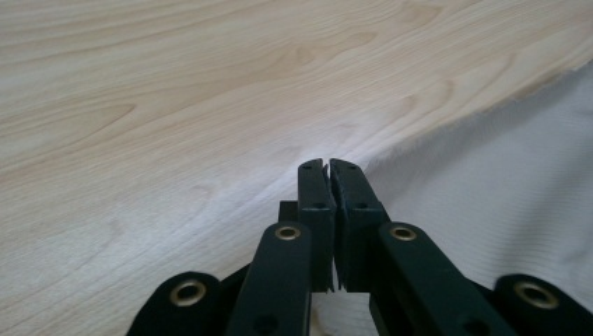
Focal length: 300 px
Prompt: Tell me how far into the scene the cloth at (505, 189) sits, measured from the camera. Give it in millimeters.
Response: ~167 mm

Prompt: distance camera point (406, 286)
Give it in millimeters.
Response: ~57 mm

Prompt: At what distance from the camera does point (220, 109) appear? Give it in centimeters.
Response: ~16.9 cm

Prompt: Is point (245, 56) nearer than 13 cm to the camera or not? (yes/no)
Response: No

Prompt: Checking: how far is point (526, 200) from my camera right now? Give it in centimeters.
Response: ~16.6 cm

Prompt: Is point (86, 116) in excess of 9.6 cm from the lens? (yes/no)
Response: Yes

